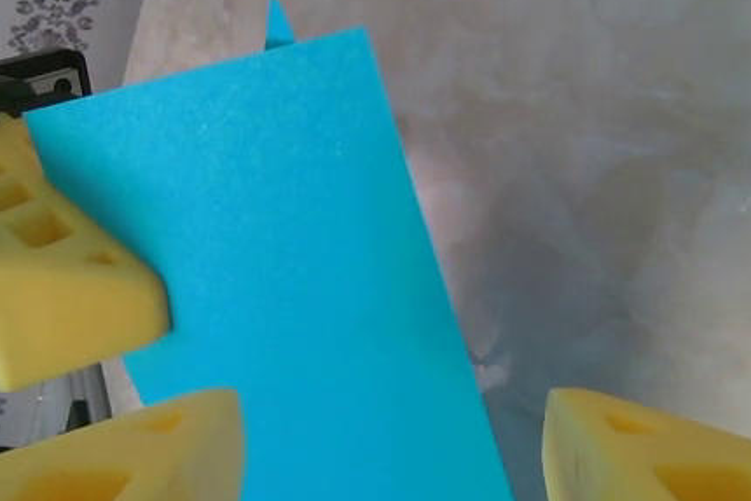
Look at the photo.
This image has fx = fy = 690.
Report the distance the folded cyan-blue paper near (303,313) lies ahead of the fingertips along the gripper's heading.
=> 1.1 in
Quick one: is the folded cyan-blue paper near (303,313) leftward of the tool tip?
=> Yes
